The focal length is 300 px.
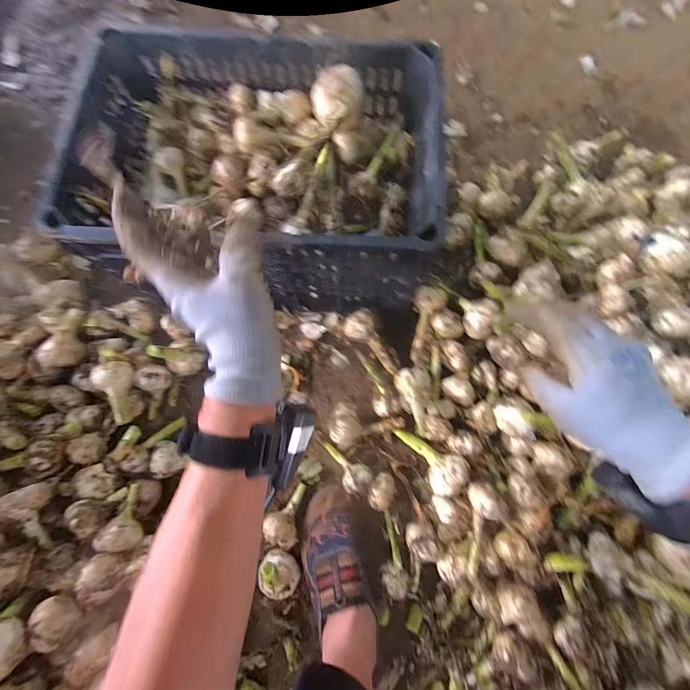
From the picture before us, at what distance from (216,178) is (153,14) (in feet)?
2.144

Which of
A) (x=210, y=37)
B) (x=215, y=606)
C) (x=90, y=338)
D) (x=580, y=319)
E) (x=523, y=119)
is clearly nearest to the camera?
(x=215, y=606)

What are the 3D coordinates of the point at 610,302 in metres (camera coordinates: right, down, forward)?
(0.353, -0.057, 0.405)

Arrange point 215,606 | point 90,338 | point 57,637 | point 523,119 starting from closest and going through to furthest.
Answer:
point 215,606, point 57,637, point 90,338, point 523,119

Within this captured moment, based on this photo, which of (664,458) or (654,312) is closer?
(664,458)

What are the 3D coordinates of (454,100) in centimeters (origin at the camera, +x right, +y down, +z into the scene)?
(24.1, -53.7, 66.9)

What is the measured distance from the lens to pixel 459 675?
0.415 meters

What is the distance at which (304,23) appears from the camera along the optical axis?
2.324ft

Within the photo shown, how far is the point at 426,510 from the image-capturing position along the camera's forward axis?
0.454 m

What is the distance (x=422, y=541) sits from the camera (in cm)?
42.7

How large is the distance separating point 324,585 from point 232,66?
2.356ft

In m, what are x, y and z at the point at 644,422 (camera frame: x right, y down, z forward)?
(0.194, 0.050, 0.198)

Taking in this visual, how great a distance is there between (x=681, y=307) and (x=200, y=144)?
0.664m

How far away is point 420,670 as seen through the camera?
421mm

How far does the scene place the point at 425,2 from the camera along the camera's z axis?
2.390 feet

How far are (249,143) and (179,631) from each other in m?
0.501

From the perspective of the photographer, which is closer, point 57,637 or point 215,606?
point 215,606

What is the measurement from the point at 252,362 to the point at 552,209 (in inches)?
22.49

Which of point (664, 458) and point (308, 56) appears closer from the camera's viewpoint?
point (664, 458)

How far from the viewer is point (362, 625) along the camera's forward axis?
0.367 meters

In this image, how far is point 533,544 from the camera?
39.7cm

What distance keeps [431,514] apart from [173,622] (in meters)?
0.362

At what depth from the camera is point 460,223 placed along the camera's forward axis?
0.528 metres
